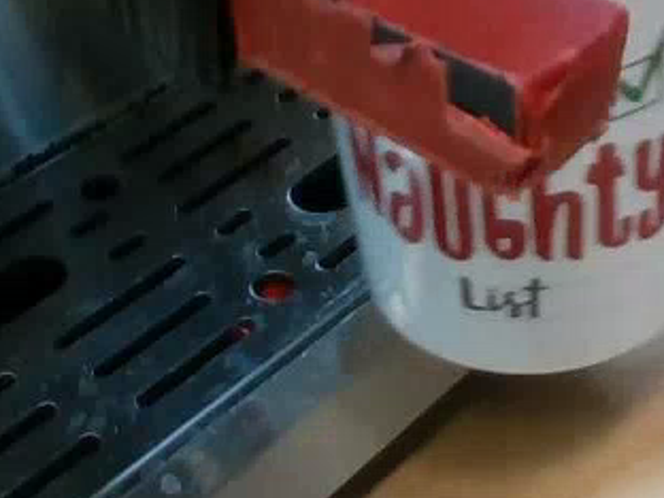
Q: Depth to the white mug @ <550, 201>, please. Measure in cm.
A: 25.0cm
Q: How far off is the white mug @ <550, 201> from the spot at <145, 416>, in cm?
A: 10.6cm
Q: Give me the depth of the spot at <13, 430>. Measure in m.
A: 0.294m
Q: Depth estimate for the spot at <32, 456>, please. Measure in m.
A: 0.287m
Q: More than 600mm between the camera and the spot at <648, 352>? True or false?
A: false
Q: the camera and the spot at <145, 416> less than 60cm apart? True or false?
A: true
